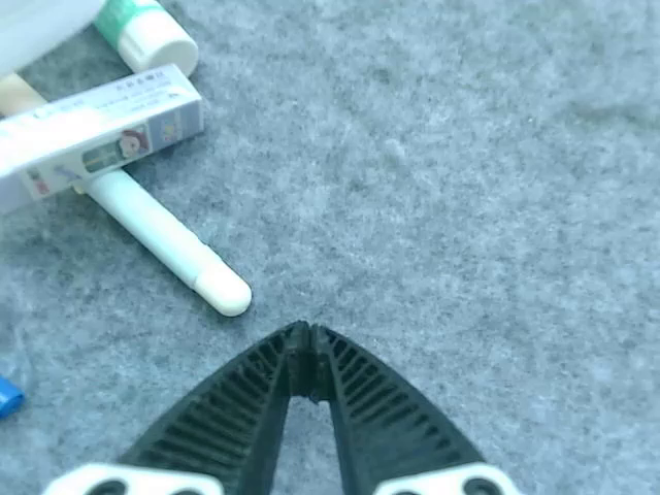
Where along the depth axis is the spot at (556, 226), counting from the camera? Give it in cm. 14.3
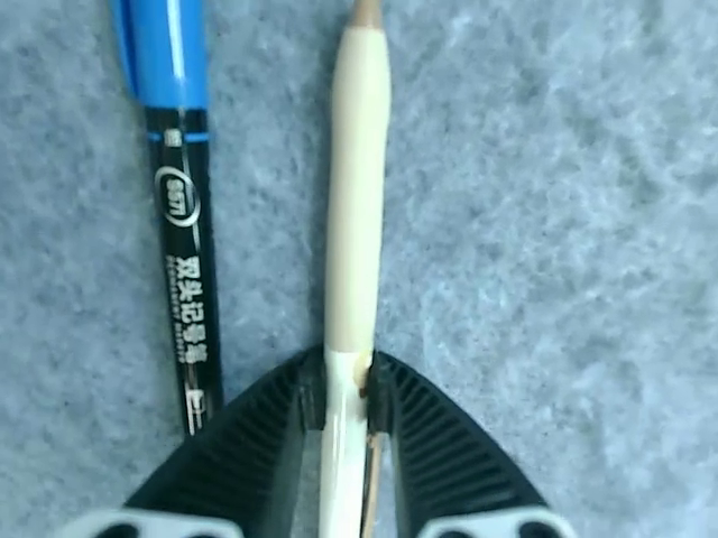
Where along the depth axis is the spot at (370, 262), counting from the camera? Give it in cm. 11.9
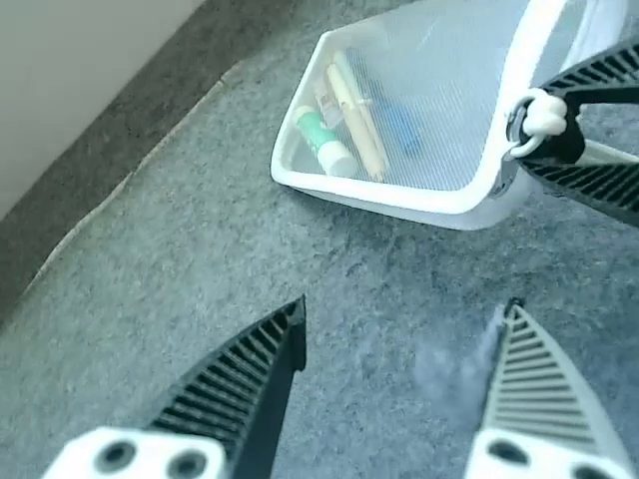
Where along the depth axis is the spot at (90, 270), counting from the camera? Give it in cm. 39.8
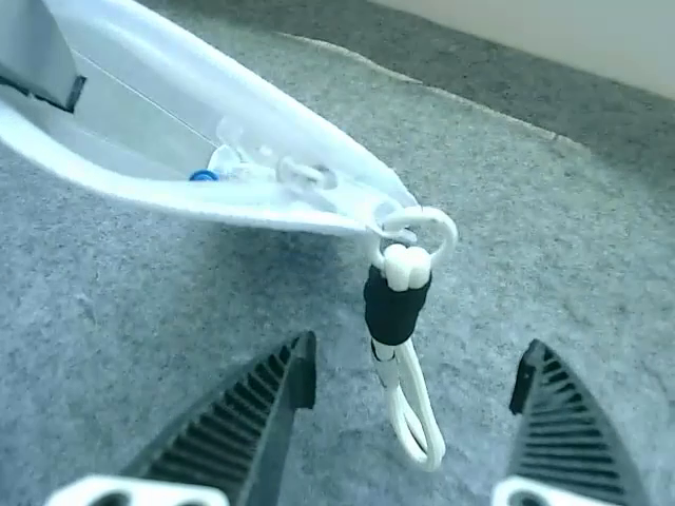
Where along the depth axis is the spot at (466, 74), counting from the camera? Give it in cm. 39.7
